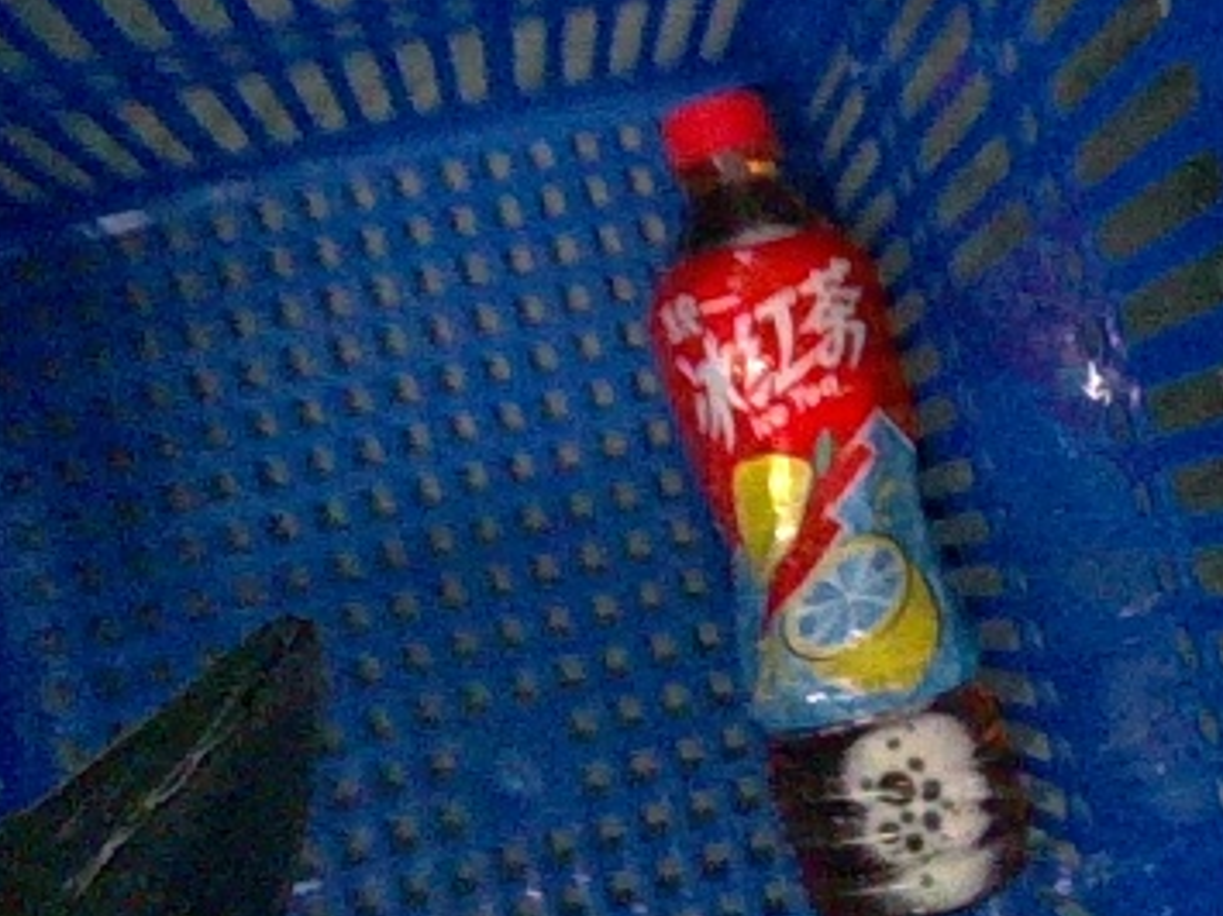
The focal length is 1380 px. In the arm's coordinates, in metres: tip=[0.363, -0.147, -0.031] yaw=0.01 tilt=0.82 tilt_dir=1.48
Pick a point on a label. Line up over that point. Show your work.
Label: pixel (773, 332)
Going straight down, the gripper lands at: (667, 742)
Error right in the picture ≈ 0.019 m
Error up in the picture ≈ 0.100 m
Picture right, in the arm's axes = (cos(yaw), sin(yaw)) = (cos(0.01), sin(0.01)) = (1.000, 0.010)
Picture up, in the arm's axes = (-sin(yaw), cos(yaw)) = (-0.010, 1.000)
Move = error right · picture right + error up · picture up = 0.019 · (1.000, 0.010) + 0.100 · (-0.010, 1.000) = (0.018, 0.100) m
Target = tip + move = (0.363, -0.147) + (0.018, 0.100) = (0.381, -0.047) m
Length of the move = √(0.018² + 0.100²) = 0.102 m
Already lined up (within 0.02 m)? 0.102 ≥ 0.02, so no
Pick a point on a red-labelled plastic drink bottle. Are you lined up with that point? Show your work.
Red-labelled plastic drink bottle: pixel (893, 776)
Going straight down, the gripper lands at: (667, 742)
Error right in the picture ≈ 0.053 m
Error up in the picture ≈ -0.008 m
Picture right, in the arm's axes = (cos(yaw), sin(yaw)) = (cos(0.01), sin(0.01)) = (1.000, 0.010)
Picture up, in the arm's axes = (-sin(yaw), cos(yaw)) = (-0.010, 1.000)
Move = error right · picture right + error up · picture up = 0.053 · (1.000, 0.010) + (-0.008) · (-0.010, 1.000) = (0.053, -0.007) m
Target = tip + move = (0.363, -0.147) + (0.053, -0.007) = (0.416, -0.154) m
Length of the move = √(0.053² + (-0.007)²) = 0.053 m
Lined up (within 0.02 m)? 0.053 ≥ 0.02, so no
